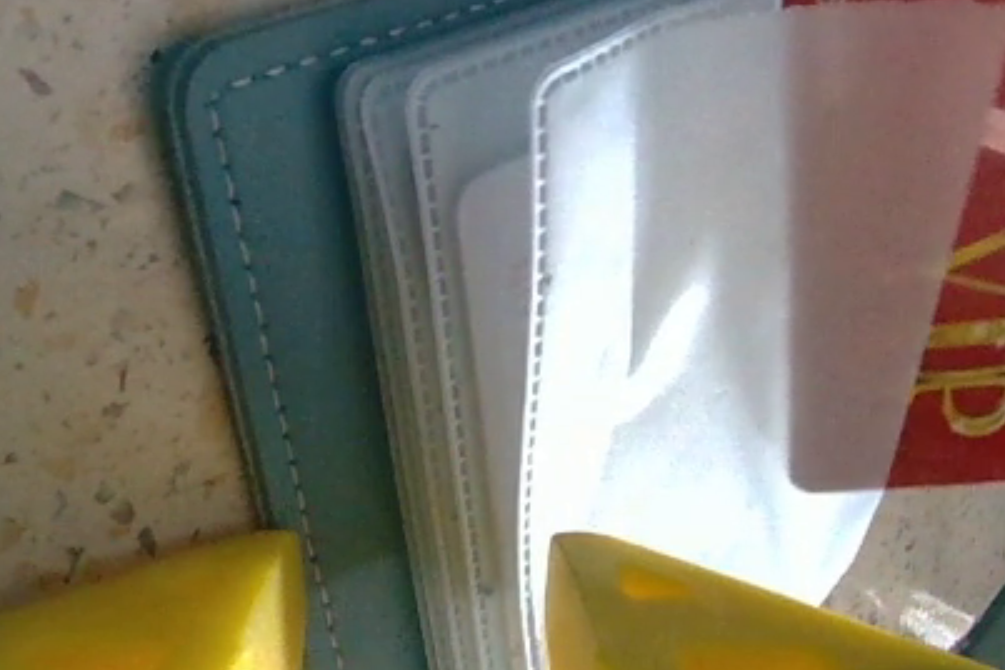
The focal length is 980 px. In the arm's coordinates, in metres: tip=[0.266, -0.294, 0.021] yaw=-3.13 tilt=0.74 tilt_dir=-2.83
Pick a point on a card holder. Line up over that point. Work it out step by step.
Card holder: at (266, 378)
Going straight down, the gripper lands at: (377, 548)
Gap right in the image: about -0.012 m
Gap up in the image: about 0.022 m
Image right, in the arm's axes = (cos(yaw), sin(yaw)) = (cos(-3.13), sin(-3.13)) = (-1.000, -0.012)
Image up, in the arm's axes = (-sin(yaw), cos(yaw)) = (0.012, -1.000)
Move = gap right * image right + gap up * image up = -0.012 * (-1.000, -0.012) + 0.022 * (0.012, -1.000) = (0.012, -0.022) m
New position = tip + move = (0.266, -0.294) + (0.012, -0.022) = (0.278, -0.316) m
Distance to move = sqrt(0.012^2 + (-0.022)^2) = 0.025 m
Lined up before moving (within 0.02 m)? 0.025 >= 0.02, so no
